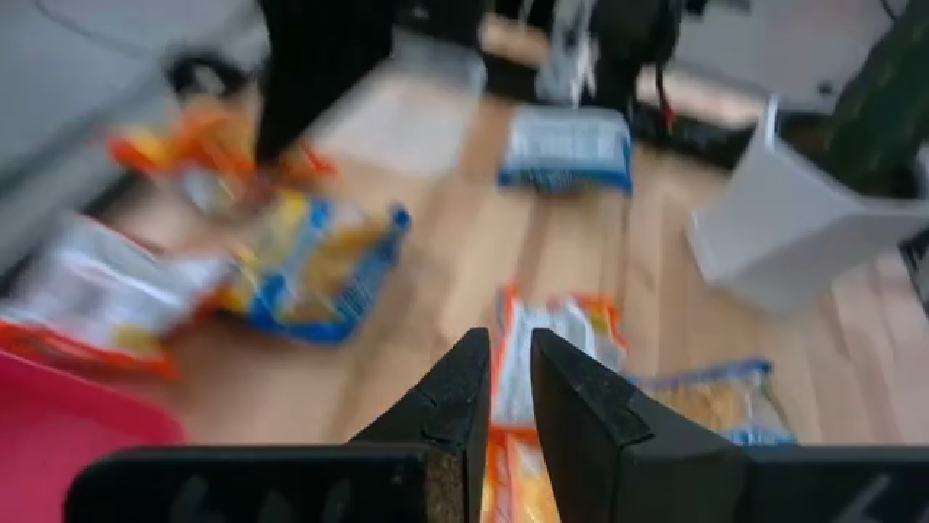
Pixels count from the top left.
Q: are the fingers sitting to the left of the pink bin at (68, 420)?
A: no
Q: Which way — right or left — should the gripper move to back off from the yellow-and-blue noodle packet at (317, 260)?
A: right
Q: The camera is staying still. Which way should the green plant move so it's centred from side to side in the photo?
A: left
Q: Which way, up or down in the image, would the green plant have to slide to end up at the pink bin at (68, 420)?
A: down
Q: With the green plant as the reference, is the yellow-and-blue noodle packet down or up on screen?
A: down
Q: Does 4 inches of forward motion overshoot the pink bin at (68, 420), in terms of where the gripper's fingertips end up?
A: no
